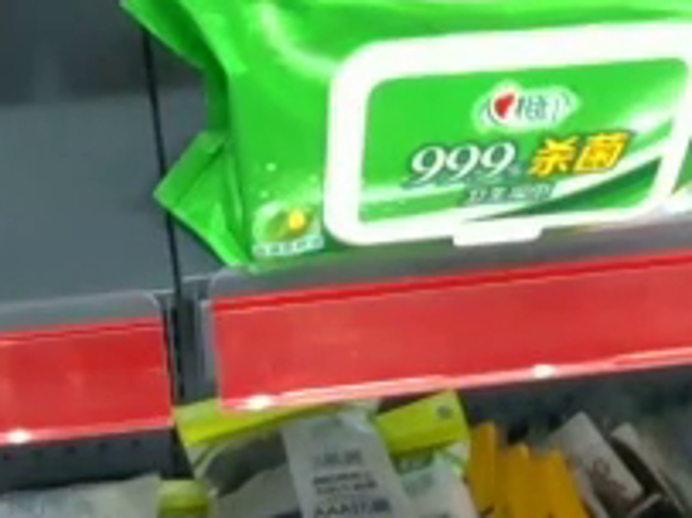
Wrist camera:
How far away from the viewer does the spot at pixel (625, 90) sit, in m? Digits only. 0.36
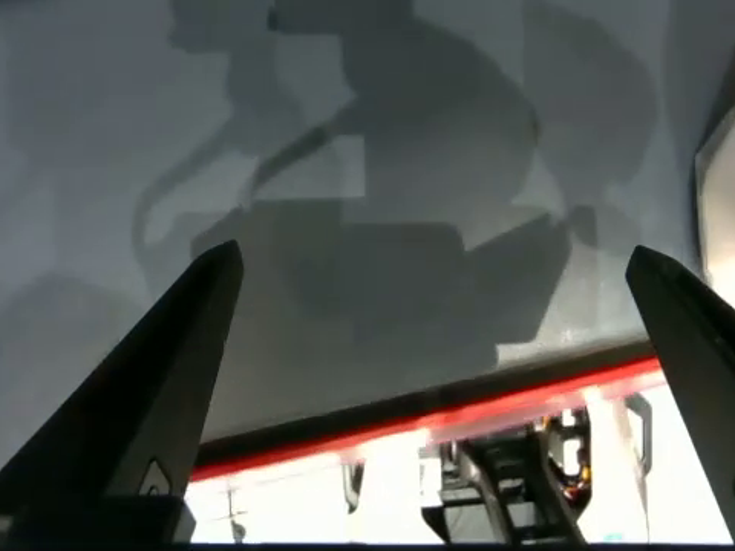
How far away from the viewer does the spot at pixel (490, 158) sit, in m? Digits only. 0.15
